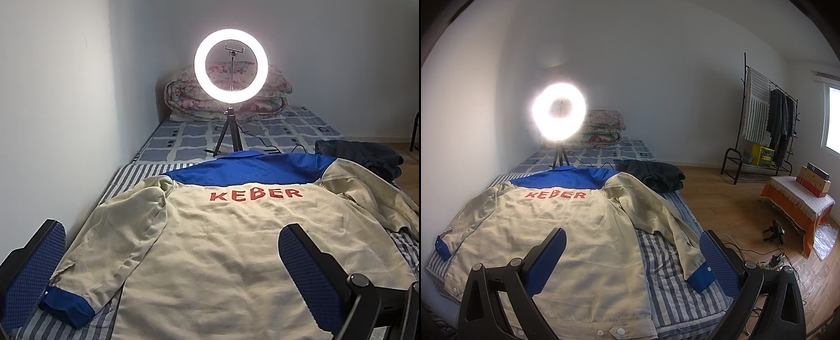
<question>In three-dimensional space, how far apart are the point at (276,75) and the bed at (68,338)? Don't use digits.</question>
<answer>One hundred fifty centimetres.</answer>
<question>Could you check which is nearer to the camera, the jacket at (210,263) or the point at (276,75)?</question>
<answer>The jacket at (210,263).</answer>
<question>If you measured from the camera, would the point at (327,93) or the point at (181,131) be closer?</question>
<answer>The point at (181,131).</answer>
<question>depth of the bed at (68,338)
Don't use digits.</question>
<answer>Thirty-one centimetres.</answer>
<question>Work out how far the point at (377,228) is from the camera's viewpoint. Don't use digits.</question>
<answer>Fifty-three centimetres.</answer>
